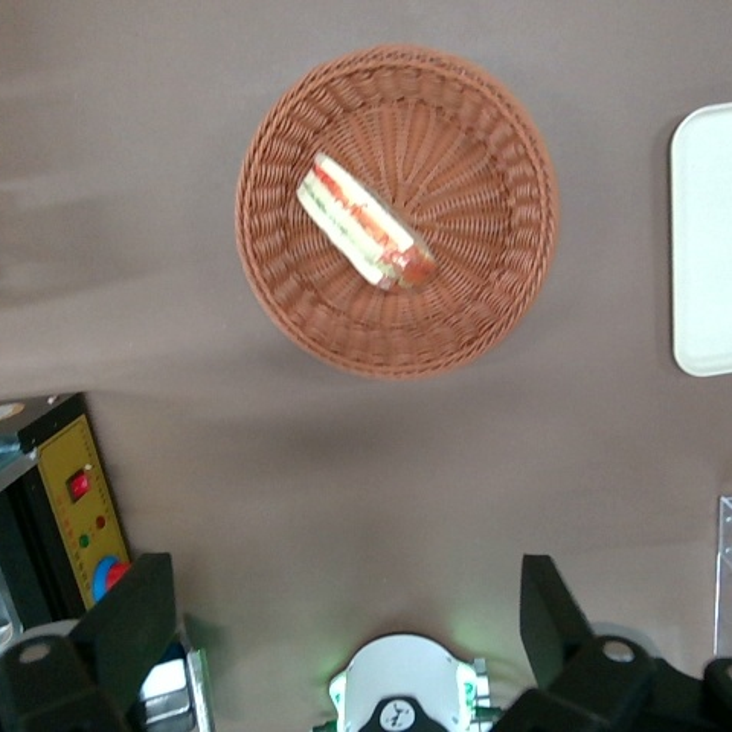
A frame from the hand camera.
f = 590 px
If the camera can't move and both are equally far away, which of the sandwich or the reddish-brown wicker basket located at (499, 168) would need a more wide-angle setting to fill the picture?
The reddish-brown wicker basket
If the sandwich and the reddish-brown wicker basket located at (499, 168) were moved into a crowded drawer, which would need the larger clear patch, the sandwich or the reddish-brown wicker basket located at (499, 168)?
The reddish-brown wicker basket
